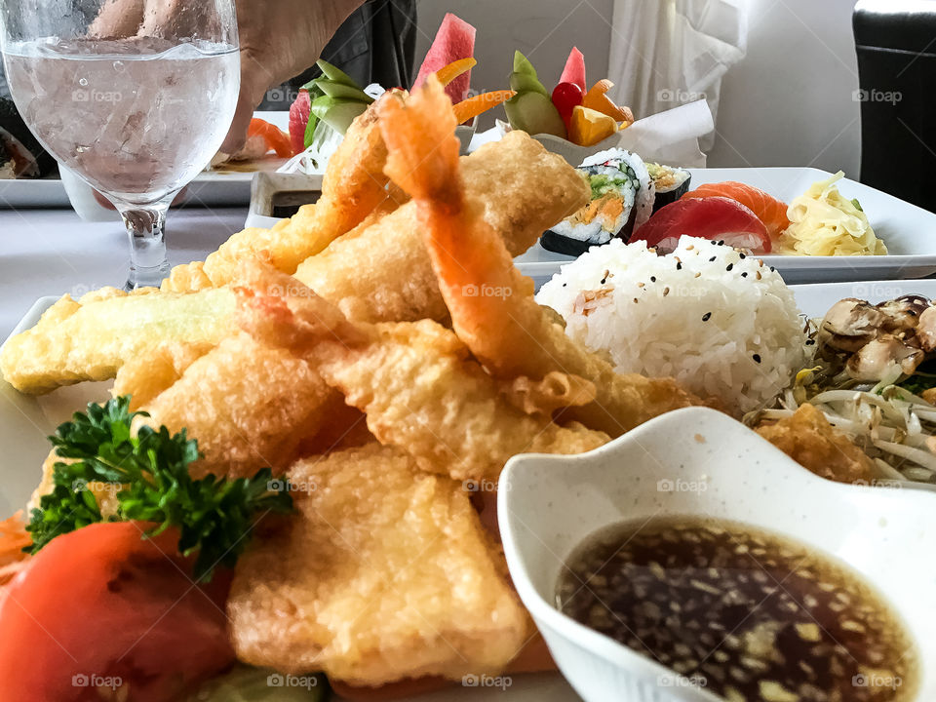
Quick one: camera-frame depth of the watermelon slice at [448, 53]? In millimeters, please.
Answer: Roughly 739 millimeters.
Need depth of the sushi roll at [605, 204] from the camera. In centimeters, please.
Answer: 53.4 centimeters, roughly.
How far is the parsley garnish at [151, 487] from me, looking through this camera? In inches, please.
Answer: Roughly 12.6 inches.
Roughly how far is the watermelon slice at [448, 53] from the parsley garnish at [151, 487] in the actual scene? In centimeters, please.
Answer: About 48.1 centimeters apart.
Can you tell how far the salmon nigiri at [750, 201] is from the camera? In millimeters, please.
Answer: 558 millimeters or so.
